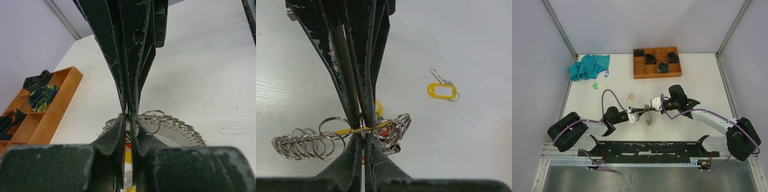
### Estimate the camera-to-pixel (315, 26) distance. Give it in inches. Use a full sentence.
Pixel (315, 26) has a depth from the camera of 4.3 in.

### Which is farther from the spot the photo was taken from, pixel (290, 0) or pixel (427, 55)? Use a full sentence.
Of pixel (290, 0) and pixel (427, 55), the one with the larger depth is pixel (427, 55).

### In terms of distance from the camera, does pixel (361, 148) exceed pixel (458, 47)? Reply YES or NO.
NO

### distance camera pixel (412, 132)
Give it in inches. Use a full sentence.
In this image, the depth of pixel (412, 132) is roughly 12.0 in.

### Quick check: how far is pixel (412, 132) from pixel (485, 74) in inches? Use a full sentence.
From pixel (412, 132) to pixel (485, 74) it is 7.1 in.

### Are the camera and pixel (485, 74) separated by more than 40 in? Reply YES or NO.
NO

